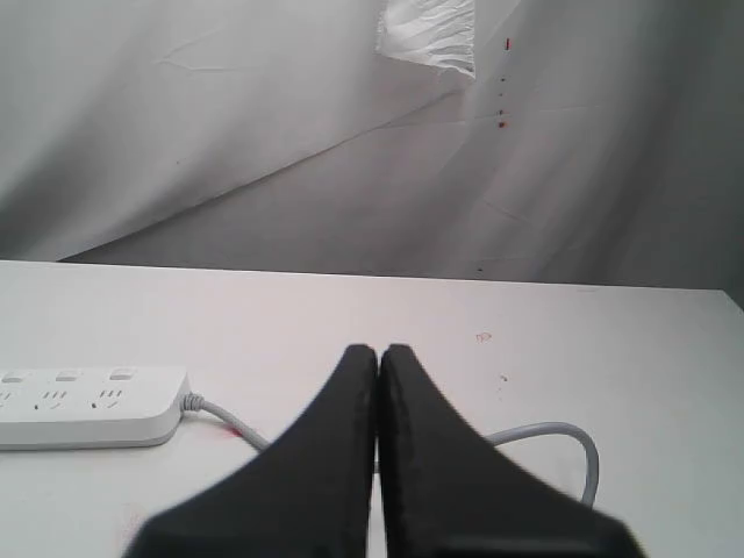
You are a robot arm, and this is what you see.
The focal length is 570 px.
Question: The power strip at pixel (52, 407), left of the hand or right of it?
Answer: left

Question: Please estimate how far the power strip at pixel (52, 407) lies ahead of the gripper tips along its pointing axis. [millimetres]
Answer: 253

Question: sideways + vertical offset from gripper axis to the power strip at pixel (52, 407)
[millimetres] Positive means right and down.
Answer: (-227, 174)

